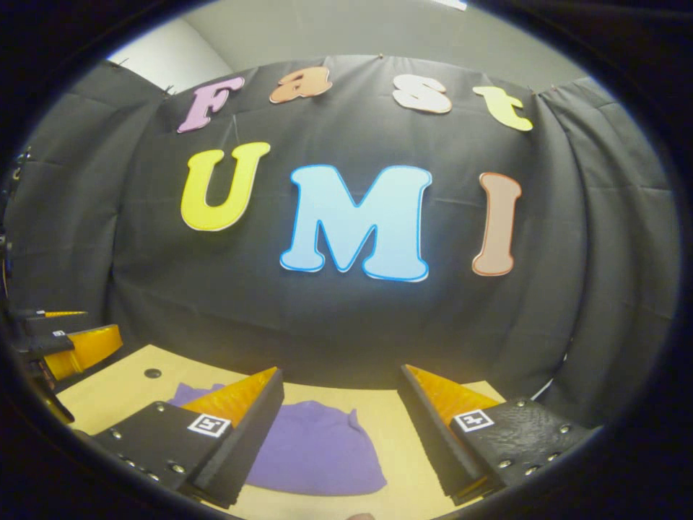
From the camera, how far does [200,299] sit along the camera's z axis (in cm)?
55.5

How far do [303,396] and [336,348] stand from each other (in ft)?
0.542

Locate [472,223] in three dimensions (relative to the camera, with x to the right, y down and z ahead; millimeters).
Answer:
(301, -100, 489)

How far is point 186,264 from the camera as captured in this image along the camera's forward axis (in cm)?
55.9

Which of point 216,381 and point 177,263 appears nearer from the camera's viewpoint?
point 216,381

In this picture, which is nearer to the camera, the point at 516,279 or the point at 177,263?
the point at 516,279

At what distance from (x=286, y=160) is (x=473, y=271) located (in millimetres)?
578

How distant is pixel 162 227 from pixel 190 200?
0.141 m

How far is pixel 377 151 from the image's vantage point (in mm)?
529

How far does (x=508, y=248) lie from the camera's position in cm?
48.4

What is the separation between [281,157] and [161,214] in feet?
1.483

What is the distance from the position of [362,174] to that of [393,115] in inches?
9.82

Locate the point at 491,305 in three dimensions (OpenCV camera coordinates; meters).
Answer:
(0.371, 0.129, 0.496)

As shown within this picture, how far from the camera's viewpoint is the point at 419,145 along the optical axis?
51.5 cm

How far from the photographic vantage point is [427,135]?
1.684ft

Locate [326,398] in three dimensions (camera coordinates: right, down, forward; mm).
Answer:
(-46, 382, 471)

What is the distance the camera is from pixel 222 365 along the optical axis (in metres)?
0.548

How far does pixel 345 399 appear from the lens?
0.474m

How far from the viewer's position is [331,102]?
1.811 feet

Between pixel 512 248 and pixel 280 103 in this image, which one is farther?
pixel 280 103

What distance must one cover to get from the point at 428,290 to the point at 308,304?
280 millimetres
